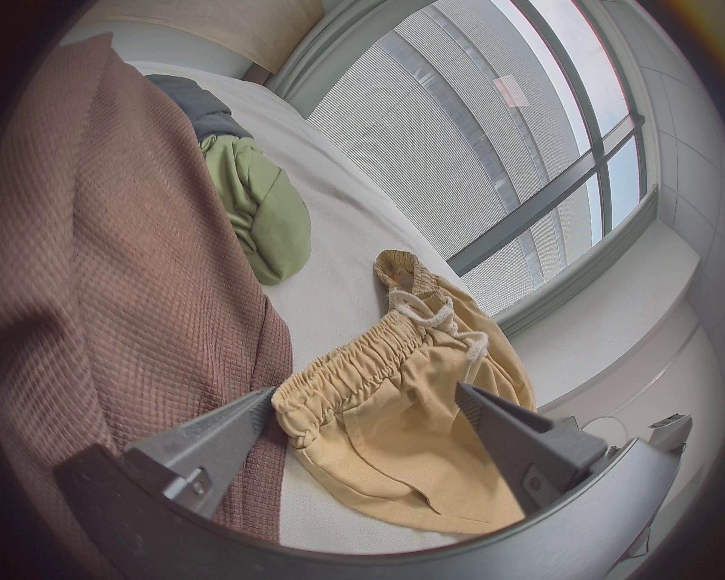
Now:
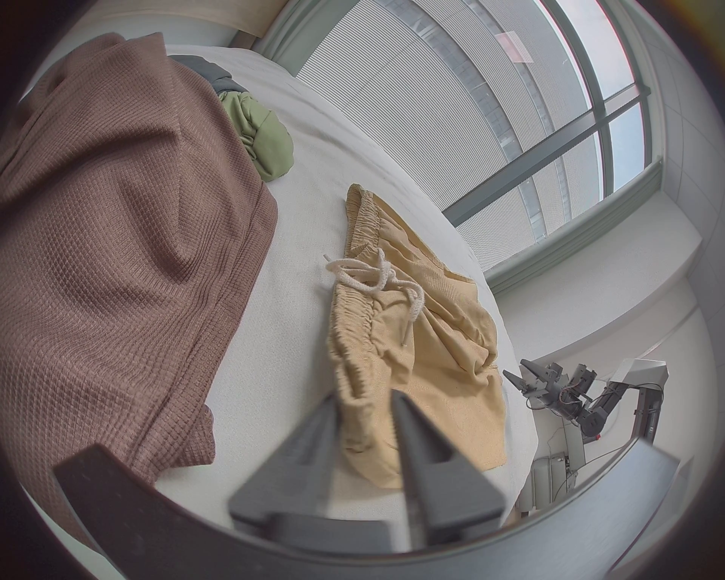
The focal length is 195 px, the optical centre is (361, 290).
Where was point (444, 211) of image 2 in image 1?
[448, 261]
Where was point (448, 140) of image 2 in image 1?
[454, 192]
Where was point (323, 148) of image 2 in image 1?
[340, 212]
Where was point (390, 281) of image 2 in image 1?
moved
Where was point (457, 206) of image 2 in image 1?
[459, 257]
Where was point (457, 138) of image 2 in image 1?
[462, 189]
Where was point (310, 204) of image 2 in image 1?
[332, 313]
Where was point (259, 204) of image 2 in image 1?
[262, 350]
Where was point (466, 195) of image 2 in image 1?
[468, 245]
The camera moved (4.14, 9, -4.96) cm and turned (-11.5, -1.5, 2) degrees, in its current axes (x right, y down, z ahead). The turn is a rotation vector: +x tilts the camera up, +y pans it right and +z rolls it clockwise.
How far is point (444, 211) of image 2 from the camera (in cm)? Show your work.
Match in image 1: (448, 261)
Lens distortion: too large to triangulate
Depth by eye ≈ 136.4 cm
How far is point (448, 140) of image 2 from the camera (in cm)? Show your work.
Match in image 1: (454, 192)
Lens distortion: too large to triangulate
Depth by eye ≈ 95.7 cm
